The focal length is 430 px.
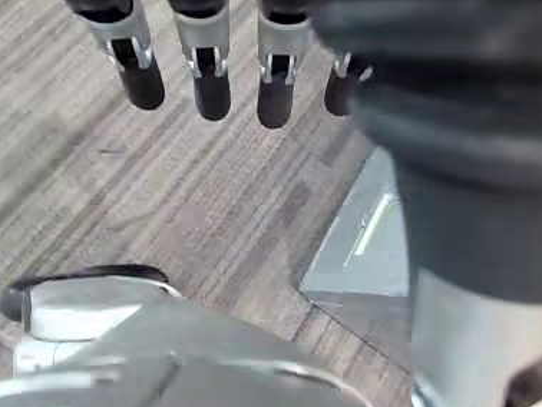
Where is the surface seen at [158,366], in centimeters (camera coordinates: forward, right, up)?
(15.2, -3.9, -5.6)

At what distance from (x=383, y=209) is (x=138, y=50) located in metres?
0.430

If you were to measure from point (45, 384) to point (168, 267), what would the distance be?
1.443 ft

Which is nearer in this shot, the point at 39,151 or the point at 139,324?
the point at 139,324

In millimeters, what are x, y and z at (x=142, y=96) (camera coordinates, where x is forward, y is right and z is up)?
(175, -53, 44)

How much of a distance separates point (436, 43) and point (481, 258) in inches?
1.20

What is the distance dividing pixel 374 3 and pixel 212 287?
562mm

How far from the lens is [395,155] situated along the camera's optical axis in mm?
61

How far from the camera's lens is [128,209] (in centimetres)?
56.7

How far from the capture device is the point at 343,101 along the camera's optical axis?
0.166 meters

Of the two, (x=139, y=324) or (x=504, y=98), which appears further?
(x=139, y=324)

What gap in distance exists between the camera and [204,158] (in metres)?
0.614

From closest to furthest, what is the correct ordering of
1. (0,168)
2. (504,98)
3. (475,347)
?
1. (504,98)
2. (475,347)
3. (0,168)

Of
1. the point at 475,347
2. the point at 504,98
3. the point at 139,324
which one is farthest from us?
the point at 139,324

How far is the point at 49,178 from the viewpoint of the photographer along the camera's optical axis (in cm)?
54.0

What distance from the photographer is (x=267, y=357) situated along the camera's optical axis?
0.167 m

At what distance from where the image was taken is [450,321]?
2.83 inches

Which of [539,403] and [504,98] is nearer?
[504,98]

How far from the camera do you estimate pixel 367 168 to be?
2.160 ft

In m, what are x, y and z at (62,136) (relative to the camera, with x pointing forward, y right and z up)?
(0.553, -0.270, 0.087)

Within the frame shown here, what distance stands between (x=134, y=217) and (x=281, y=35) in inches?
18.40

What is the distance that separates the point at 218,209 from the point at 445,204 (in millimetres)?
559

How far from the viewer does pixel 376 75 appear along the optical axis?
60 mm
